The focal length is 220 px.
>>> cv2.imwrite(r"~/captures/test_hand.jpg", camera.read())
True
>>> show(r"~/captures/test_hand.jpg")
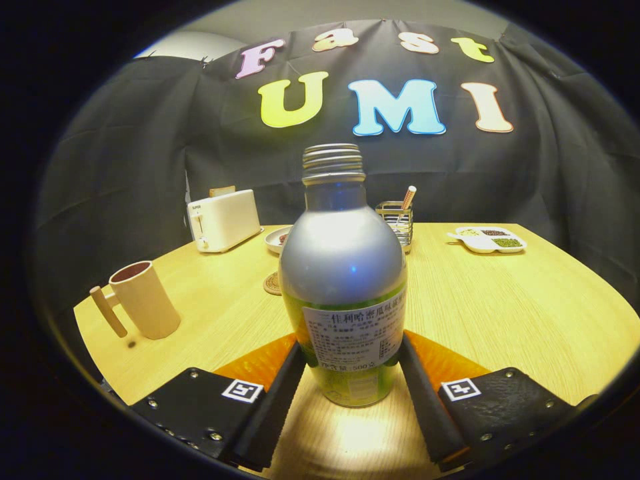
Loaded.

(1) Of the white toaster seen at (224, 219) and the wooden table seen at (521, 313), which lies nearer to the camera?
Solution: The wooden table
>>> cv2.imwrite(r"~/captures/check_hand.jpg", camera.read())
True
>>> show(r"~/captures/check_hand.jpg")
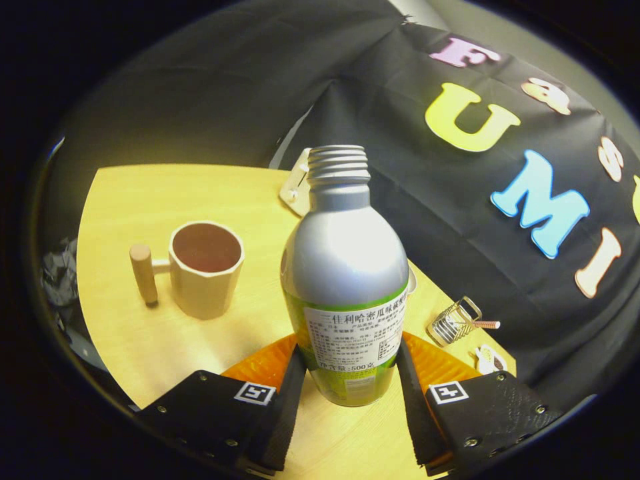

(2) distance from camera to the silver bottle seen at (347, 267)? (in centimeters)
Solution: 7.9 cm
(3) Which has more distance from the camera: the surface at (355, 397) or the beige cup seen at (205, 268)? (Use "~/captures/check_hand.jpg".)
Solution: The beige cup seen at (205, 268)
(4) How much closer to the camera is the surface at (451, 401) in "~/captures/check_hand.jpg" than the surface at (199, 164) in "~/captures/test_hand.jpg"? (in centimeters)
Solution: 90.9 cm
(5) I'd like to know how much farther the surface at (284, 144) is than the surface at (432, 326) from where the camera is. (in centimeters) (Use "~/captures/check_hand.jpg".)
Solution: 65.9 cm
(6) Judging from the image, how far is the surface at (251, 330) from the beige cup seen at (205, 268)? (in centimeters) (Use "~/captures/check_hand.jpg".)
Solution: 11.4 cm
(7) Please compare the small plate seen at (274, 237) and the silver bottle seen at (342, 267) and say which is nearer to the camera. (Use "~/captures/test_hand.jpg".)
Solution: The silver bottle
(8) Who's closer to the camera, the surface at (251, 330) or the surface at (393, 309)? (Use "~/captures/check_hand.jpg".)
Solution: The surface at (393, 309)
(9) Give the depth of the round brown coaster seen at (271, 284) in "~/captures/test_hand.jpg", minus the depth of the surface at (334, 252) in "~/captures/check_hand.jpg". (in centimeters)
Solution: 26.1 cm
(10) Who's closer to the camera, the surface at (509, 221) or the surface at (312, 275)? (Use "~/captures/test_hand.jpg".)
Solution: The surface at (312, 275)
